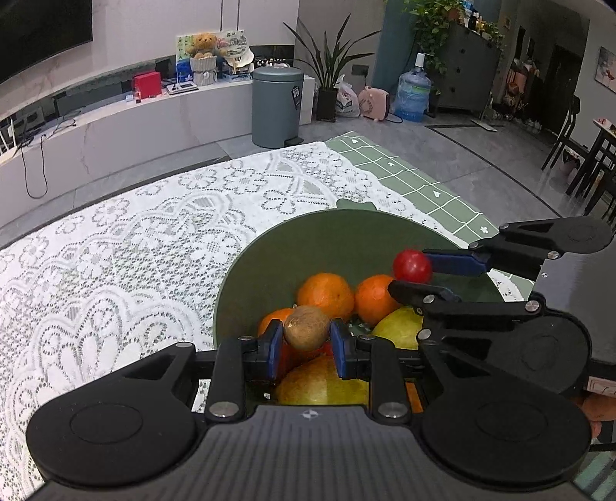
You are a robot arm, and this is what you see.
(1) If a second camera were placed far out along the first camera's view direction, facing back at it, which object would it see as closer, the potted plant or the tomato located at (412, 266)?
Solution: The potted plant.
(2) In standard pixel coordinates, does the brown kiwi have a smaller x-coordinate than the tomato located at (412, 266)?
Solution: Yes.
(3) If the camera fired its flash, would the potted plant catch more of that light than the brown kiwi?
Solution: No.
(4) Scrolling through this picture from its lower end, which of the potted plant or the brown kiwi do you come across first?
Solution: The brown kiwi.
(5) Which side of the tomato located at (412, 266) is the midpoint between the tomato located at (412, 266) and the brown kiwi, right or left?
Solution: Left.
